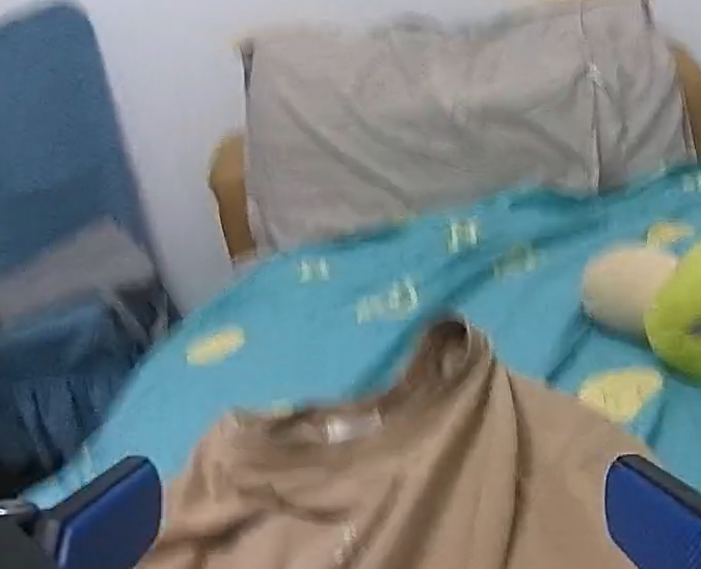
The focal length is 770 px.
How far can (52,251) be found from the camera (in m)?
1.377

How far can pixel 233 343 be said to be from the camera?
2.738ft

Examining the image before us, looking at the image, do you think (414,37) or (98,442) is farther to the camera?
(414,37)

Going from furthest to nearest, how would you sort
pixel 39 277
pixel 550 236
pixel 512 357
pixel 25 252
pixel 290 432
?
pixel 25 252
pixel 39 277
pixel 550 236
pixel 512 357
pixel 290 432

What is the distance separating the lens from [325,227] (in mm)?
1123

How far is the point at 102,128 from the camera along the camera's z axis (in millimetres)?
1377

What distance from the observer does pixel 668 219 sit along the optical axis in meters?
0.885

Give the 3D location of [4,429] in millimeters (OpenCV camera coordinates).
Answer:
(-542, 225, 1110)

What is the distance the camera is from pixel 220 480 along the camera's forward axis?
0.479 metres

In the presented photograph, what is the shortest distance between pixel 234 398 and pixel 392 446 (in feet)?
0.845

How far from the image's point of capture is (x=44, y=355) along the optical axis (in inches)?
42.08

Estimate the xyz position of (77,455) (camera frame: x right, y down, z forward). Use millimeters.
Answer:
(-423, 262, 1122)

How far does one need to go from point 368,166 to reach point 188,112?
0.434m

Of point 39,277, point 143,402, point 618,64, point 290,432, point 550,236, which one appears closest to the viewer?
point 290,432

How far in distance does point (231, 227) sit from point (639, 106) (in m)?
0.671

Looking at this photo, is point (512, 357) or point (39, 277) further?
point (39, 277)

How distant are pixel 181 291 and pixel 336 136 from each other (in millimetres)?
517

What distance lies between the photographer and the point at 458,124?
108.1 centimetres

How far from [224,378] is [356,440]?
29.2 centimetres

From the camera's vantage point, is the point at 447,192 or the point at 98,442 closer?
the point at 98,442

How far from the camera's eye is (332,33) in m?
1.172

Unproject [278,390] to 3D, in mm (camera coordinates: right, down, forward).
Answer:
(-65, 96, 692)

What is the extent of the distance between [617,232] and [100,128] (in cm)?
95.7
